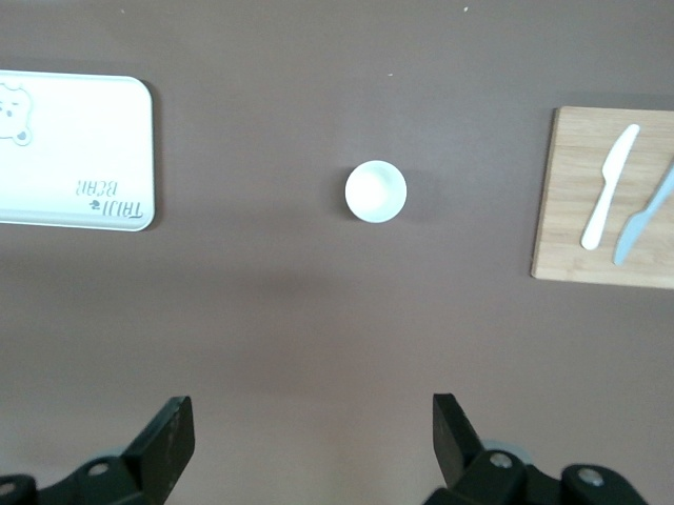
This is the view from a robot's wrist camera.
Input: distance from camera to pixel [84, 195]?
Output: Approximately 24.1 inches.
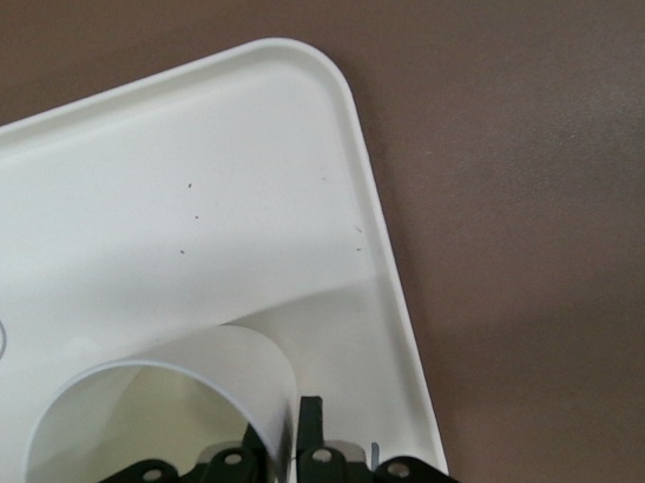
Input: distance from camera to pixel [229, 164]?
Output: Approximately 7.9 inches.
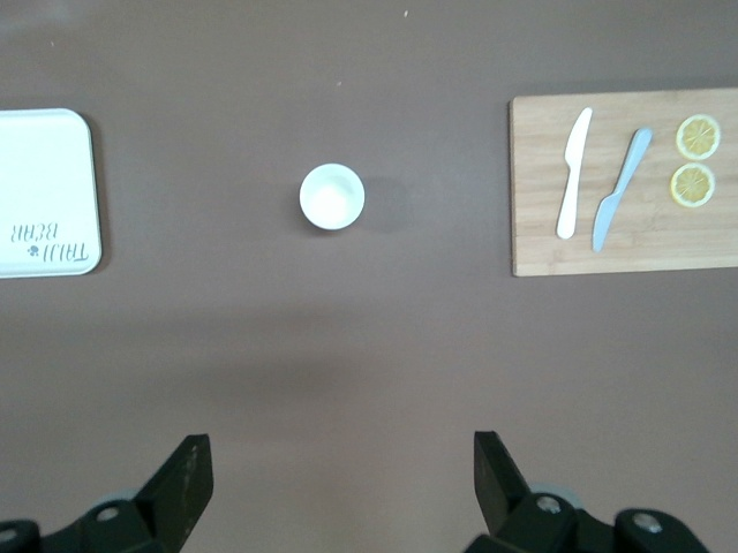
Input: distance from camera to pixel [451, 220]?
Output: Approximately 24.0 inches.
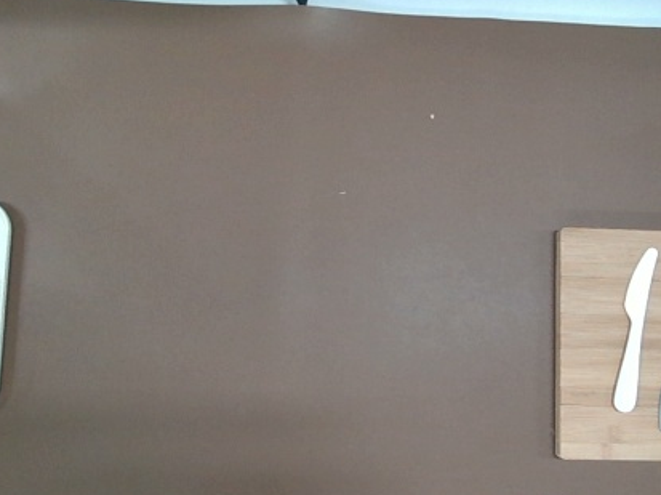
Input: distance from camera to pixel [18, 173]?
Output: Approximately 26.9 inches.
